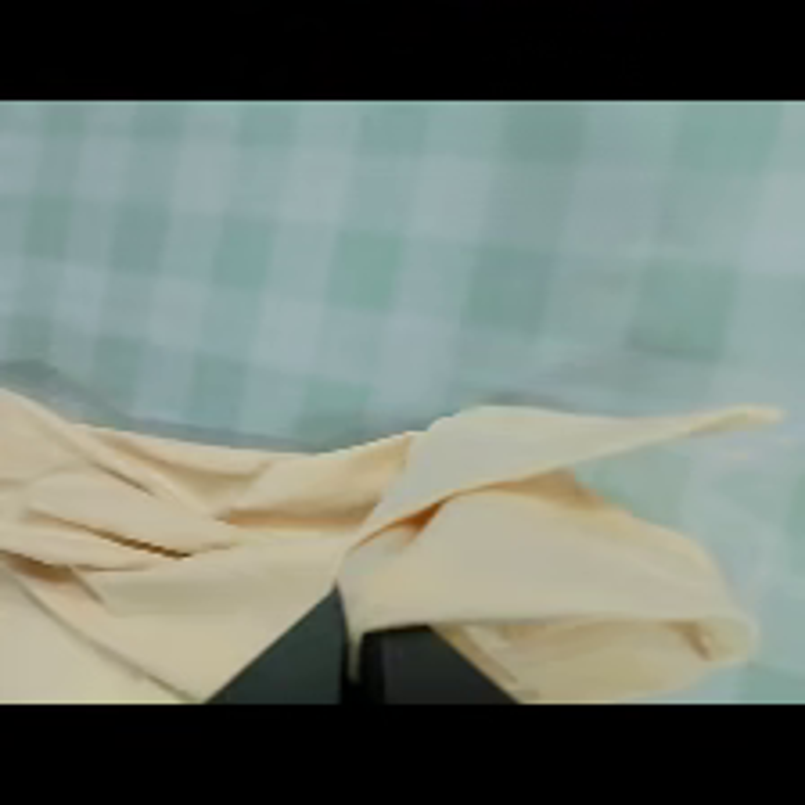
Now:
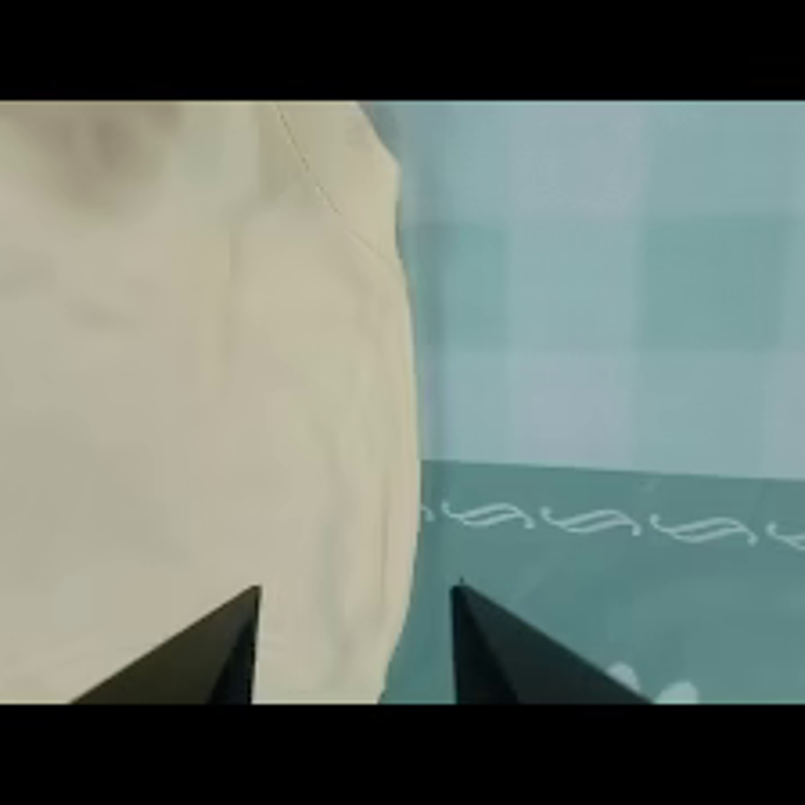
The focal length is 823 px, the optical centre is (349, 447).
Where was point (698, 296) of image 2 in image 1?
out of view
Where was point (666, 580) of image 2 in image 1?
out of view
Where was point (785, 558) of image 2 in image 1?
out of view
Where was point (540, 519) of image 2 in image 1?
out of view
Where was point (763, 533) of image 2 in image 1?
out of view
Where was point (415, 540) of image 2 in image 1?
out of view
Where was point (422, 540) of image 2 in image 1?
out of view
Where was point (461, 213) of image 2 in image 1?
out of view
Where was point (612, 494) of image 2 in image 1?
out of view
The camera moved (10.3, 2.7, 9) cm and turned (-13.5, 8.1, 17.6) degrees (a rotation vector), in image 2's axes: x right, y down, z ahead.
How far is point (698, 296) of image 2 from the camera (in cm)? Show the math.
In image 1: out of view, so can't triangulate
Estimated depth ≈ 25.3 cm
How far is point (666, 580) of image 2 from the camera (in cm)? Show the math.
In image 1: out of view, so can't triangulate
Estimated depth ≈ 28.8 cm
